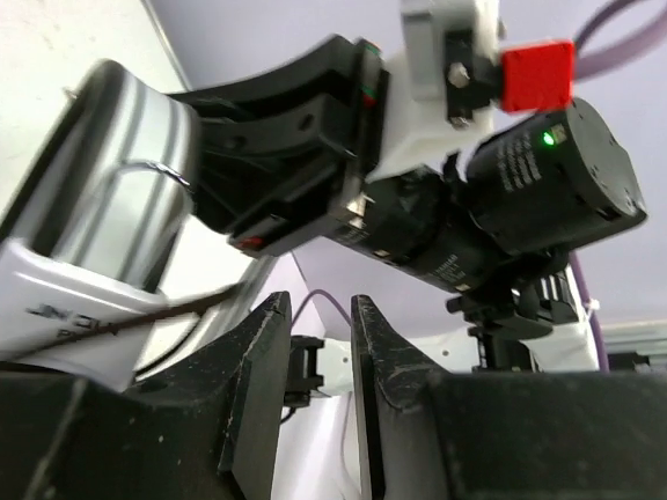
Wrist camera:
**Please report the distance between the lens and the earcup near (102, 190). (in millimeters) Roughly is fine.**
126

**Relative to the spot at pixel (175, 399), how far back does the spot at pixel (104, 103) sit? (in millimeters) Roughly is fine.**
72

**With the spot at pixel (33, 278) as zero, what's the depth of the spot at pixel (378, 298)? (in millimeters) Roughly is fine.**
771

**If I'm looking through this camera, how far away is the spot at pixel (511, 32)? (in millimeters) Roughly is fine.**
572

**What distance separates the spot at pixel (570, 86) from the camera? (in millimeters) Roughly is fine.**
142

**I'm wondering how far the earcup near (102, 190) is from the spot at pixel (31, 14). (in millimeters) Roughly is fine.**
446

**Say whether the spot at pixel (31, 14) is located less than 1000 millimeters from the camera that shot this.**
yes

